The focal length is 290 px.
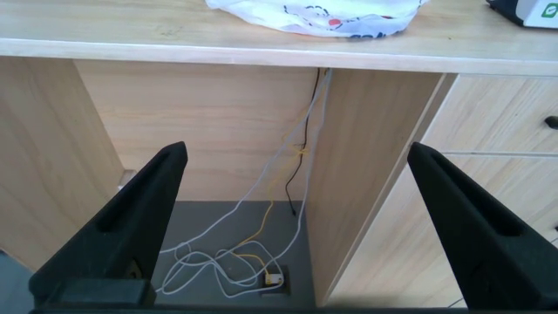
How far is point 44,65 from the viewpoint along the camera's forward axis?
27.59 inches

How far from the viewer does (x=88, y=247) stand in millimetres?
75

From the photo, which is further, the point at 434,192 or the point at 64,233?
the point at 64,233

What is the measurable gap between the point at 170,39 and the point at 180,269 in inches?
37.57

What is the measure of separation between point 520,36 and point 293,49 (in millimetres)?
308

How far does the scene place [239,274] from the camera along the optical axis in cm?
106.0

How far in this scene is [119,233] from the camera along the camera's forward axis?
0.261ft

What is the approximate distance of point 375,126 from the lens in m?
0.540

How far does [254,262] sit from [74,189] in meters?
0.629

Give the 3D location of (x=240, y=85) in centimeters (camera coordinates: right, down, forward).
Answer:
(-11.2, -22.5, 86.3)

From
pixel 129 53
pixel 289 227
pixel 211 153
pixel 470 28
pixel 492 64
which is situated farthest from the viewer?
pixel 289 227

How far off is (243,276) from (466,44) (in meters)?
0.968

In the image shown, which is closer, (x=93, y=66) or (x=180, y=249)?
(x=93, y=66)

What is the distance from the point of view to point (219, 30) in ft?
1.062

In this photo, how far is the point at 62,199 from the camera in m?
0.751

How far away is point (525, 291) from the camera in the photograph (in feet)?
0.228

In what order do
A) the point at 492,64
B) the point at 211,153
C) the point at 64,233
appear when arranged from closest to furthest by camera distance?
the point at 492,64 → the point at 64,233 → the point at 211,153

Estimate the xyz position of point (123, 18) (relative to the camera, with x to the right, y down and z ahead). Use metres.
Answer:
(-0.179, -0.166, 0.335)

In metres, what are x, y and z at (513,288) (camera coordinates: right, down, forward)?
(0.059, 0.032, 0.073)

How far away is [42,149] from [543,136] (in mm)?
972

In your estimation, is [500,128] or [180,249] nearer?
[500,128]

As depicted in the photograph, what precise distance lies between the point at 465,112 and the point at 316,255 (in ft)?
2.481

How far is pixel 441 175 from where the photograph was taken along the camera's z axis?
0.107 metres
